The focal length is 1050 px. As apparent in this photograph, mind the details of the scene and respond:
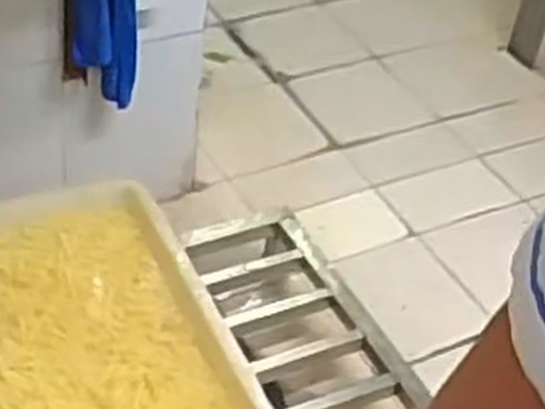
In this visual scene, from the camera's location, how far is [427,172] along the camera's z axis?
2.38m

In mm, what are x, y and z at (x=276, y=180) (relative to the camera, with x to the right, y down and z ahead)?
(8, -52, 2267)

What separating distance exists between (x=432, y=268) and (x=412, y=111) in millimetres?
543

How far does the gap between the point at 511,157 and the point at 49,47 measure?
1.11 metres

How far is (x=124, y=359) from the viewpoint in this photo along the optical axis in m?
1.49

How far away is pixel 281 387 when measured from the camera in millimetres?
1779

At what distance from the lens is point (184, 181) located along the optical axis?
220.0 cm

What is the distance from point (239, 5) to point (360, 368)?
4.547 ft

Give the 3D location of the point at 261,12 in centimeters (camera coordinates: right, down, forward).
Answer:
(-3.0, -52.8, 290.3)

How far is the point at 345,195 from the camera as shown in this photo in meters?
2.28

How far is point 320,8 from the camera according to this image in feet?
9.61

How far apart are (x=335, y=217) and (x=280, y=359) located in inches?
22.11

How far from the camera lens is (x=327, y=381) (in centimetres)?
184.8

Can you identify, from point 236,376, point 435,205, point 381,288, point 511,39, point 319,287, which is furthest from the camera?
point 511,39

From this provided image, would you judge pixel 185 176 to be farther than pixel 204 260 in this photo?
Yes

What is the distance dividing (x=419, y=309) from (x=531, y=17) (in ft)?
3.42

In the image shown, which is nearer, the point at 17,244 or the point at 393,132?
the point at 17,244

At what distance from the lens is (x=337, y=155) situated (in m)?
2.37

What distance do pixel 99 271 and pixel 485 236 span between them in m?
0.94

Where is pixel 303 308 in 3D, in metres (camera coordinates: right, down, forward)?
(0.054, 0.183, 1.836)

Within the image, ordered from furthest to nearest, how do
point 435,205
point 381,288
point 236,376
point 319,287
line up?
point 435,205
point 381,288
point 319,287
point 236,376

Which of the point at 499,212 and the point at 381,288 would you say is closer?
the point at 381,288

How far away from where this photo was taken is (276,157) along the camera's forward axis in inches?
91.91
